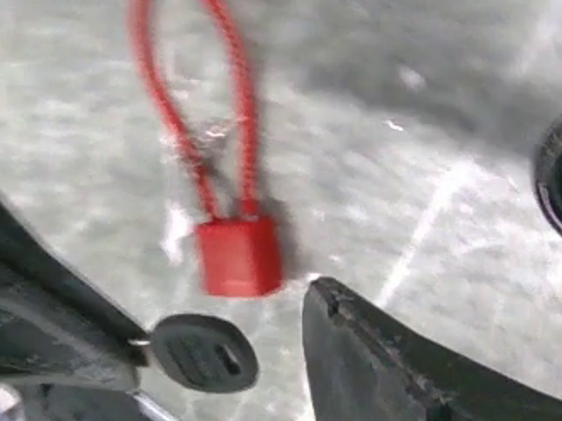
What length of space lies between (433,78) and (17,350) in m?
0.148

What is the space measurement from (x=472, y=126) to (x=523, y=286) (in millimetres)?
52

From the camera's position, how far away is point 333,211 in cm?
28.3

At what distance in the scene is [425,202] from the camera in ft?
0.838

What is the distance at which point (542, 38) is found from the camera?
21.2 centimetres

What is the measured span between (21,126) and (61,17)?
9.4 cm

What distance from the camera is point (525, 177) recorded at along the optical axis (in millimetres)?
229

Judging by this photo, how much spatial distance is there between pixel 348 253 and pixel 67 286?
12.4 cm

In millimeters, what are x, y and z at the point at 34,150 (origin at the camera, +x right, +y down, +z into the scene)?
(-146, -36, 421)

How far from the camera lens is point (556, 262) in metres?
0.233

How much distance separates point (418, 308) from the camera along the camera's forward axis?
0.273m

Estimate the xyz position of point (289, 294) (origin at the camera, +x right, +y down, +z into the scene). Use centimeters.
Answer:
(0.2, 3.5, 31.5)

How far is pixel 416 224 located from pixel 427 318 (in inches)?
1.39

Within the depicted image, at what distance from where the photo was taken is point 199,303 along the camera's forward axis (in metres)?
0.360

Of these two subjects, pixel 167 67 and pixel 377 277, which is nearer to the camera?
pixel 377 277

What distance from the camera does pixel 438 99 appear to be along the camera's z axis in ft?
0.783

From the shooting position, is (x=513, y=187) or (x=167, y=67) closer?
(x=513, y=187)

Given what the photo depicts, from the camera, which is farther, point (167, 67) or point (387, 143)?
point (167, 67)

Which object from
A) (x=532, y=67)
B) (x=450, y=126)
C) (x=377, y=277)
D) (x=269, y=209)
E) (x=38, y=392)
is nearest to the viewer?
(x=532, y=67)

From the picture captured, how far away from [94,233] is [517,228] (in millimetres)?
244

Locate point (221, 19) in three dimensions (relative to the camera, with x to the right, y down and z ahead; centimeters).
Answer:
(-2.3, -7.2, 27.8)

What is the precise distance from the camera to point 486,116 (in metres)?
0.230

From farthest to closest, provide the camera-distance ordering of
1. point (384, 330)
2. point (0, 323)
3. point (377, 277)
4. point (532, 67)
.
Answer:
point (377, 277) > point (532, 67) > point (0, 323) > point (384, 330)
